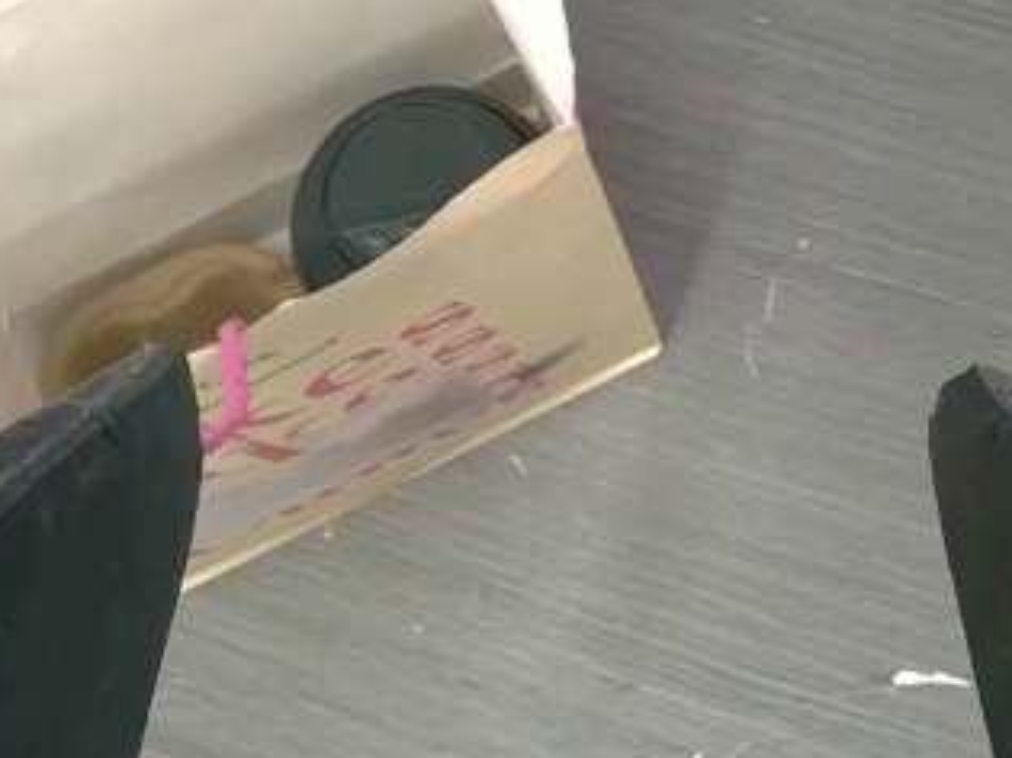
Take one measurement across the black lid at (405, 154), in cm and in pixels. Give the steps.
Real span ~ 7.6 cm
Edges: (294, 243), (481, 96)
Apparent span = sqrt((481 - 294)**2 + (243 - 96)**2) = 238 px
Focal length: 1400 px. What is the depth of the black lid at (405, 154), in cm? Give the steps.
Distance from the camera = focal length * real span / apparent span = 1400 * 7.6 / 238 = 44.7 cm
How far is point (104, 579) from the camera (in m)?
0.120
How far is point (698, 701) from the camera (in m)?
0.504
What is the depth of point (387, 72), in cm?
46.7
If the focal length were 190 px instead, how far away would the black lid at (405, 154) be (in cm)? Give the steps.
Distance from the camera = focal length * real span / apparent span = 190 * 7.6 / 238 = 6.1 cm
